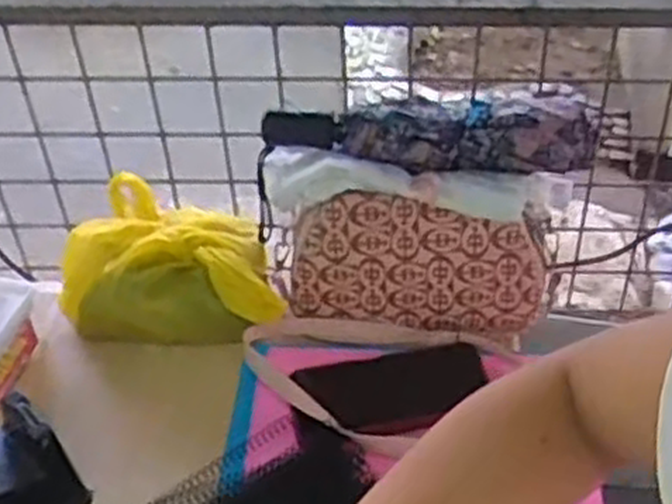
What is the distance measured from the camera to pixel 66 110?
0.820 metres

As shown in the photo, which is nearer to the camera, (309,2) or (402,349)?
(309,2)

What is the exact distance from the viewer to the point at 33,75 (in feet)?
2.610

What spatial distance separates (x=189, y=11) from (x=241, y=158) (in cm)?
15.9

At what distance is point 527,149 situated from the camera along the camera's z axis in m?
0.736

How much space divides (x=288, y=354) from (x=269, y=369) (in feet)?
0.203

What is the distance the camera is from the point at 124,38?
0.766 meters

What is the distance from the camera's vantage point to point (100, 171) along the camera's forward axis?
872 mm

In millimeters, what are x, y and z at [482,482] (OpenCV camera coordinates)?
(66, 104, 405)

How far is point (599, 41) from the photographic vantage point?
0.794 meters

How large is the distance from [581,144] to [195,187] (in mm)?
369

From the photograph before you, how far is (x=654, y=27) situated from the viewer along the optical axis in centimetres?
76.2

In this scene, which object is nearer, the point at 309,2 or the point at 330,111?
the point at 309,2

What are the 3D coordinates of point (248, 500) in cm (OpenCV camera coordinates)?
(-6.8, 19.3, 70.6)

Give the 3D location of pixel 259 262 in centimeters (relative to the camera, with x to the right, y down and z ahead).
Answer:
(-7.0, 1.0, 83.6)

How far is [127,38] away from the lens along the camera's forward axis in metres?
0.766

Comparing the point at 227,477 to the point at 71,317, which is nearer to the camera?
the point at 227,477

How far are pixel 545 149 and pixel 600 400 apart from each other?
1.135ft

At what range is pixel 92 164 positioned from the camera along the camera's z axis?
0.868 metres

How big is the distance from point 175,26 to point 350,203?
207 millimetres

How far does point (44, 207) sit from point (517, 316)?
18.63 inches
